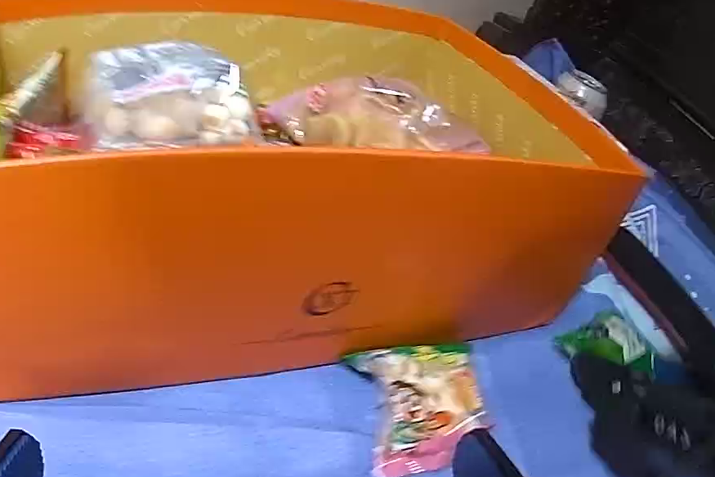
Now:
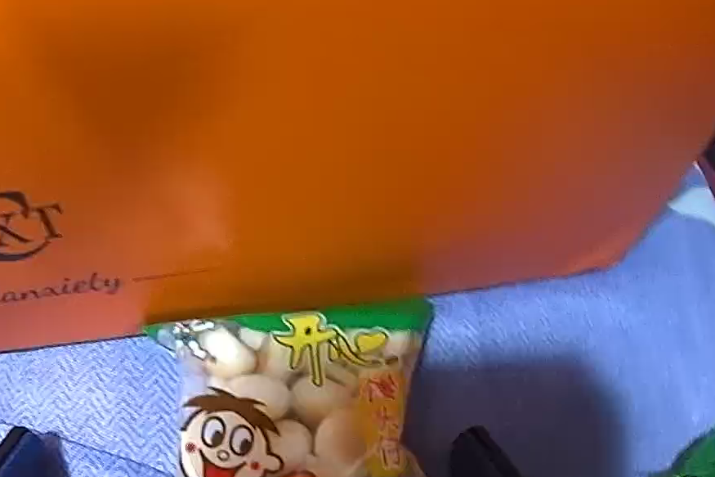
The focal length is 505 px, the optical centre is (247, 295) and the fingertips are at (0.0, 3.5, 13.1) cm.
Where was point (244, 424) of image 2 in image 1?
[409, 394]
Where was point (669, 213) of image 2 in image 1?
[582, 291]
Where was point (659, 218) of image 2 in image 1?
[576, 295]
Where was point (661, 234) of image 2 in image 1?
[578, 304]
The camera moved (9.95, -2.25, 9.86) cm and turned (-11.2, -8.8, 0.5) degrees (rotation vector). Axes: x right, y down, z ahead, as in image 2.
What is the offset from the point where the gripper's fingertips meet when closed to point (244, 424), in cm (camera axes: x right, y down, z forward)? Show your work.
Same point in image 1: (409, 394)
Lens distortion: small
Corrected for the turn = (409, 394) rotated by (11.2, 8.8, -0.5) degrees = (496, 295)
Shift in x = 496 - 244 = 252 px
Pixels from centre = 496 - 247 = 249 px
Depth = (focal length · move right - pixels from centre · move ahead) / shift = (505 · 9.95 - 249 · 9.86) / 252 = (5024.75 - 2455.14) / 252 = 2569.61 / 252 = 10.2 cm
Right of the camera = (x - centre x) · depth / focal length = (244 - 247) · 10.2 / 505 = -0.1 cm
Down from the camera = (y - centre y) · depth / focal length = (424 - 295) · 10.2 / 505 = 2.6 cm
Offset = (right, down, depth) - fingertips = (-0.1, 2.6, 10.2) - (0.0, 3.5, 13.1) = (-0.1, -0.9, -2.9) cm
Between the fingers? maybe
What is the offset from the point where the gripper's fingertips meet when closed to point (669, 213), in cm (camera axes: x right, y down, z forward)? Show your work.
Same point in image 1: (582, 291)
Lens distortion: too large to triangulate
Depth by eye ≈ 13.9 cm
Right of the camera ≈ 16.0 cm
Down from the camera ≈ -3.1 cm
Offset = (right, down, depth) - fingertips = (16.0, -3.1, 13.9) - (0.0, 3.5, 13.1) = (16.0, -6.6, 0.8) cm
Between the fingers? no
